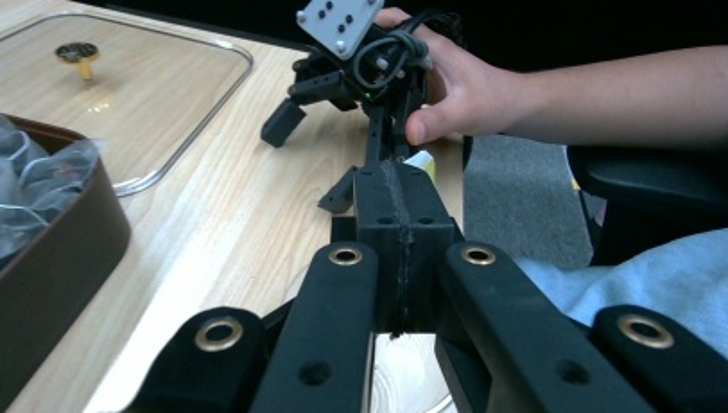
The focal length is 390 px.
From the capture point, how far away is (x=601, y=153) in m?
0.342

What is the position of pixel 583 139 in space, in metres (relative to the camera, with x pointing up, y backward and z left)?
(0.058, -0.333, -0.188)

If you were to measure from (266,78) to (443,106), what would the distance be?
0.221 meters

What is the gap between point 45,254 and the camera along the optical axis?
182mm

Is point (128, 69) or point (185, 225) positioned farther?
point (128, 69)

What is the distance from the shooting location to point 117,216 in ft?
0.761

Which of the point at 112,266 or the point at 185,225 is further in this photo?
the point at 185,225

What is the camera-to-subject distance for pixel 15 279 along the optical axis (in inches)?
6.65

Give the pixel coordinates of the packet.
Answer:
(424, 162)

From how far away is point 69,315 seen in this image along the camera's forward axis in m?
0.207

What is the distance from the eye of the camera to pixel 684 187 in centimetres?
31.6

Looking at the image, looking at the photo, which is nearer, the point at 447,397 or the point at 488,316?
the point at 488,316

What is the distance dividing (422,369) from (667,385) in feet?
0.613

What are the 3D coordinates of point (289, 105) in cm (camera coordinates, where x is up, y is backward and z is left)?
(8.2, -31.5, 6.0)

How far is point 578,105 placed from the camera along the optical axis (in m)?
0.310

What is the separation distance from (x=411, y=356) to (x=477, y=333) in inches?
6.97

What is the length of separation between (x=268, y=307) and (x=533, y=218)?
1.089 m

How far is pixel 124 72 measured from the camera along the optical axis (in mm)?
379
